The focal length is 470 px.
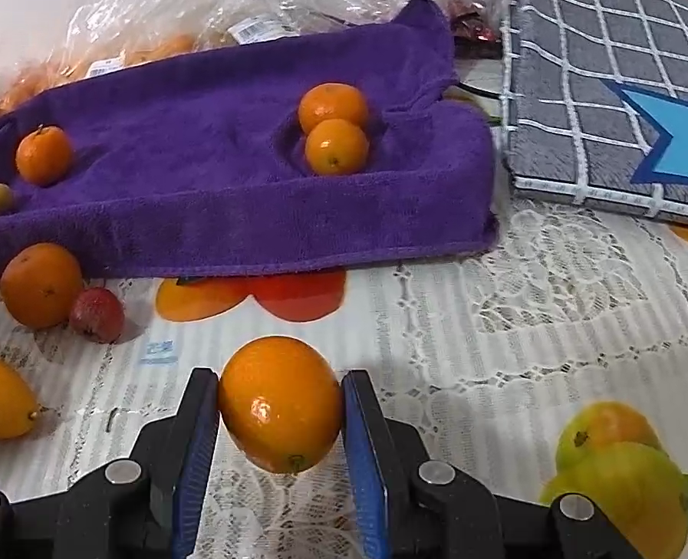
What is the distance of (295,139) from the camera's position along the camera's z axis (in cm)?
26.7

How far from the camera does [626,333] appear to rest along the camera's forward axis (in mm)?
157

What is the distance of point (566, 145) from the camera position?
206 millimetres

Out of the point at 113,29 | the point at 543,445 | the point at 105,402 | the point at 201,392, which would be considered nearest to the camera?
the point at 201,392

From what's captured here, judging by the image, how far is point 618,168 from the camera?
0.190 meters

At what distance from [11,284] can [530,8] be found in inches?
13.97

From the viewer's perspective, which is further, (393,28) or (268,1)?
(268,1)

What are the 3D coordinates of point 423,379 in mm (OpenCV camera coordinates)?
(27, 34, 156)

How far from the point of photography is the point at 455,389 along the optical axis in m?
0.152

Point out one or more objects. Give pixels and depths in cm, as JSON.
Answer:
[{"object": "tablecloth", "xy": [500, 317], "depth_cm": 17.0}, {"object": "red fruit", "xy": [97, 314], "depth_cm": 16.9}]

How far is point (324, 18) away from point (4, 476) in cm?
37.8

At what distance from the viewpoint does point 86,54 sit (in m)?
0.393

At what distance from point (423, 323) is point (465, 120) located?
9.4 cm

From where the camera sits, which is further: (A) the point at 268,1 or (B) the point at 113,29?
(B) the point at 113,29

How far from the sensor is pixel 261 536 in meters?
0.122

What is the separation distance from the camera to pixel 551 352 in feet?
0.516

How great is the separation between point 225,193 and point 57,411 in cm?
11.2

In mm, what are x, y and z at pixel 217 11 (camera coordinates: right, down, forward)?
(-112, -252, 381)
